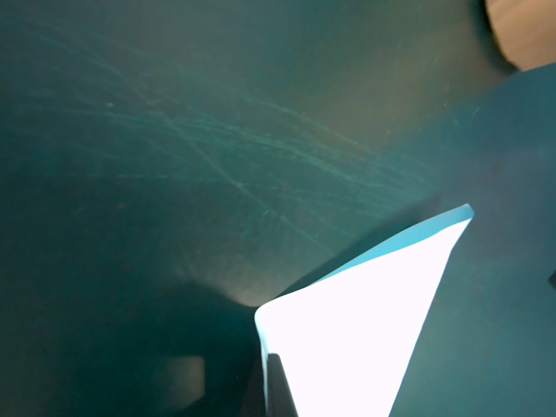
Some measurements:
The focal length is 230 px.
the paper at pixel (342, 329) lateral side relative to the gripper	right
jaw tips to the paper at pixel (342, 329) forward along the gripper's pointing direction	1.8 cm
